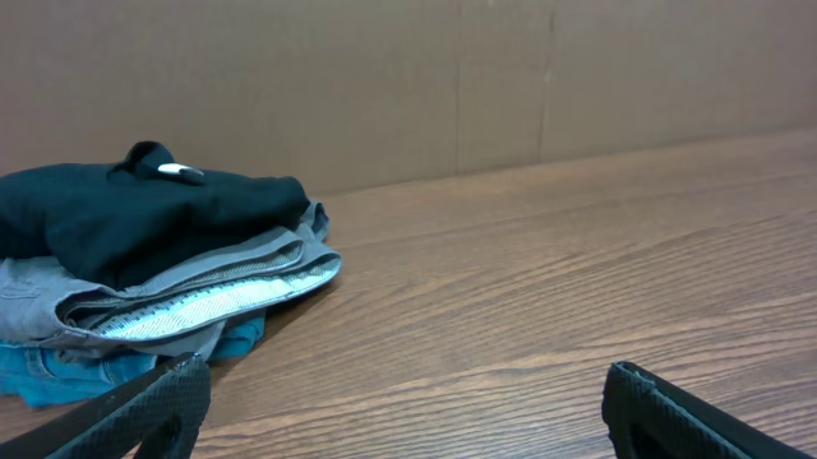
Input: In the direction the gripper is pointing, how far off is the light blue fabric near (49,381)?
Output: 14 cm.
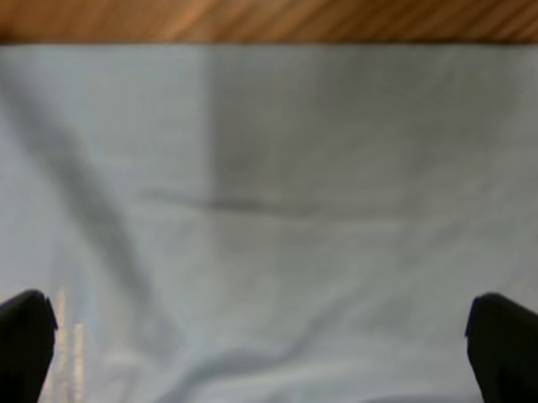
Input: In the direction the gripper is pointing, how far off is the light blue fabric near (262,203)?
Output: 10 cm.
